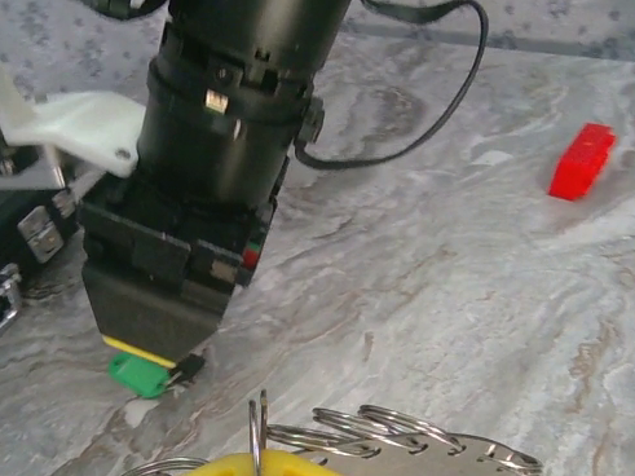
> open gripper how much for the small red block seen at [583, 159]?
roughly 3.0 cm
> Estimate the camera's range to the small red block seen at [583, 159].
roughly 37.0 cm
